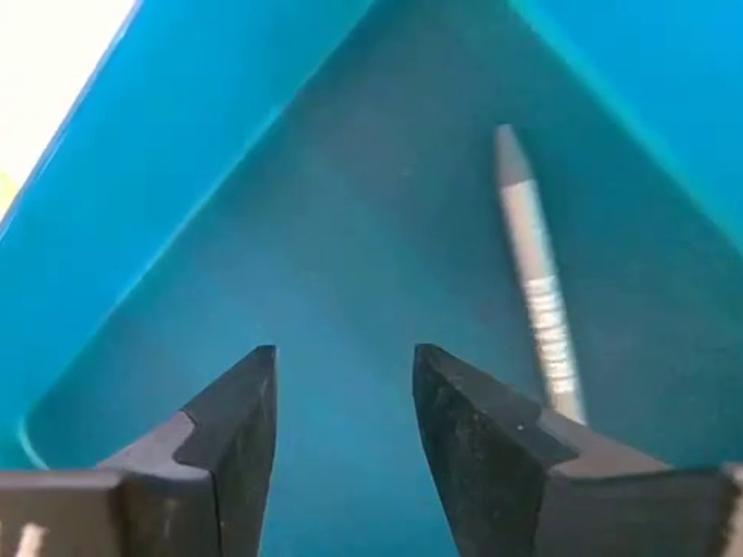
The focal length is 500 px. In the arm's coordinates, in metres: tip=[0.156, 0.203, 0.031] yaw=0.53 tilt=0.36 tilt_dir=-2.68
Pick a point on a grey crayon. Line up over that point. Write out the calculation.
Grey crayon: at (516, 180)
Spot straight below the gripper: (390, 301)
Offset right in the image ≈ 0.028 m
Offset up in the image ≈ 0.037 m
Image right, in the arm's axes = (cos(yaw), sin(yaw)) = (cos(0.53), sin(0.53)) = (0.863, 0.506)
Image up, in the arm's axes = (-sin(yaw), cos(yaw)) = (-0.506, 0.863)
Move = offset right × image right + offset up × image up = 0.028 × (0.863, 0.506) + 0.037 × (-0.506, 0.863) = (0.005, 0.046) m
Goal = tip + move = (0.156, 0.203) + (0.005, 0.046) = (0.161, 0.249) m
Distance to move = √(0.005² + 0.046²) = 0.046 m
Already lined up (within 0.02 m)? 0.046 ≥ 0.02, so no
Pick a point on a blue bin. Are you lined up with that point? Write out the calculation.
Blue bin: at (254, 208)
Spot straight below the gripper: (390, 301)
Offset right in the image ≈ -0.042 m
Offset up in the image ≈ 0.025 m
Image right, in the arm's axes = (cos(yaw), sin(yaw)) = (cos(0.53), sin(0.53)) = (0.863, 0.506)
Image up, in the arm's axes = (-sin(yaw), cos(yaw)) = (-0.506, 0.863)
Move = offset right × image right + offset up × image up = -0.042 × (0.863, 0.506) + 0.025 × (-0.506, 0.863) = (-0.049, 0.000) m
Goal = tip + move = (0.156, 0.203) + (-0.049, 0.000) = (0.107, 0.203) m
Distance to move = √((-0.049)² + 0.000²) = 0.049 m
Lined up (within 0.02 m)? 0.049 ≥ 0.02, so no
